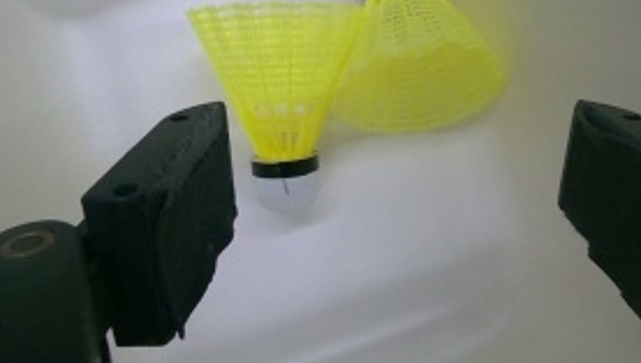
<question>Which is closer to where the photo was taken from, the point at (362, 183) or the point at (443, 21)?</question>
<answer>the point at (443, 21)</answer>
<question>How far is the point at (163, 79) from me, looking through this camera? A rough figure will do.</question>
<answer>22cm</answer>
<question>the depth at the point at (3, 165)? A rough figure will do.</question>
<answer>22cm</answer>
<question>I want to know how far the point at (394, 257) is from the camera. A rough figure will do.</question>
<answer>22cm</answer>
<question>What depth does the camera see the point at (551, 190) at? A rough figure will do.</question>
<answer>22cm</answer>
<question>How far away does the point at (84, 21) sit from the point where this was shot? A rough figure will do.</question>
<answer>22cm</answer>
